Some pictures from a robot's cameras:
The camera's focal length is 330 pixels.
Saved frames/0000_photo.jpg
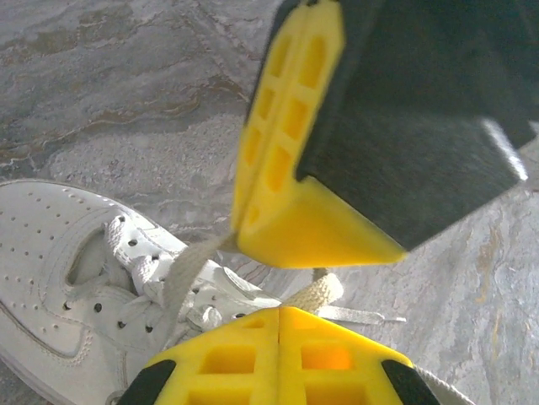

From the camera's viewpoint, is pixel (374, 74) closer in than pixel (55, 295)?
yes

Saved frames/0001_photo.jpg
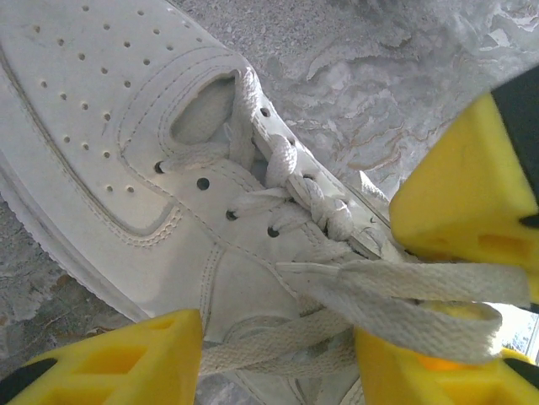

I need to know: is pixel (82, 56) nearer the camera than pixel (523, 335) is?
yes

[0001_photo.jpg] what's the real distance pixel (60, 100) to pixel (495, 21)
16 in

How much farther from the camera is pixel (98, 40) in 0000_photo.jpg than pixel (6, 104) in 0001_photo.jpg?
7 in

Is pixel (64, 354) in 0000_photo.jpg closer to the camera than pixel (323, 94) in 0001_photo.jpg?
yes

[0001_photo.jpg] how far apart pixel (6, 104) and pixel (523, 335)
15 in

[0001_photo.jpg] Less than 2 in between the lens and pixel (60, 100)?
no

